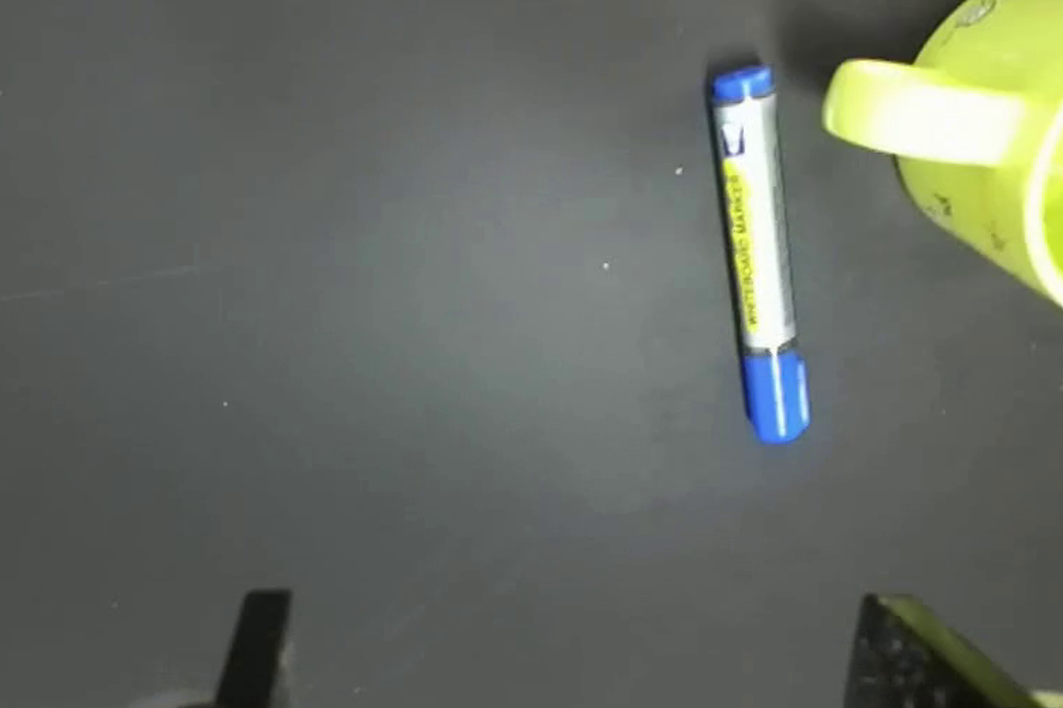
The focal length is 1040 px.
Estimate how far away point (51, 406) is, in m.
0.41
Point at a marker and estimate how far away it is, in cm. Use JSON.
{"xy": [748, 84], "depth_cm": 31.6}
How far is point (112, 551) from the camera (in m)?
0.44
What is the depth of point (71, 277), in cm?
37.8
